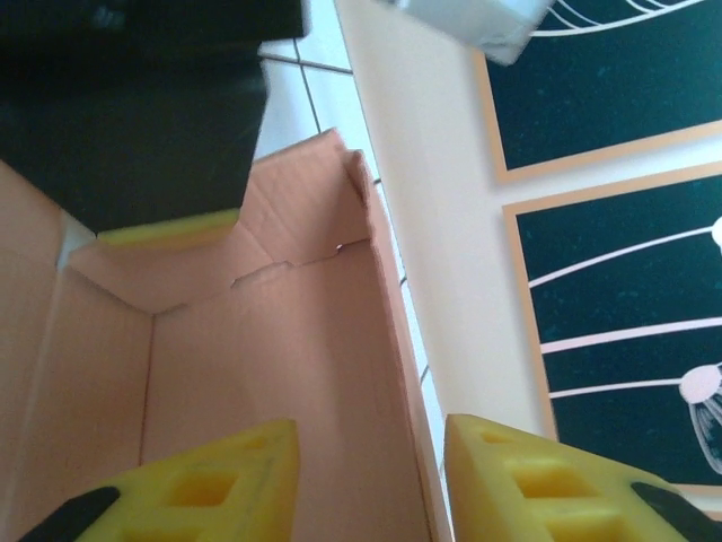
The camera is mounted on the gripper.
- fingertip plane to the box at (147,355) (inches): 2.5
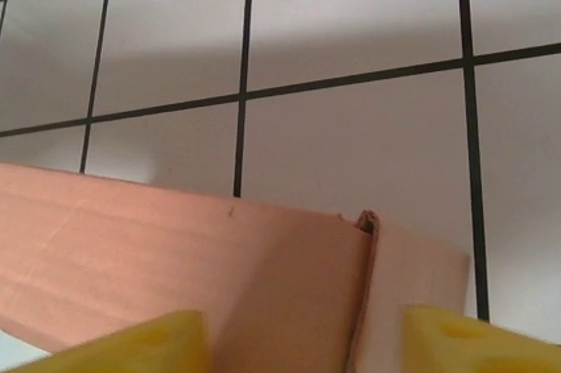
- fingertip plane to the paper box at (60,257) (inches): 1.2
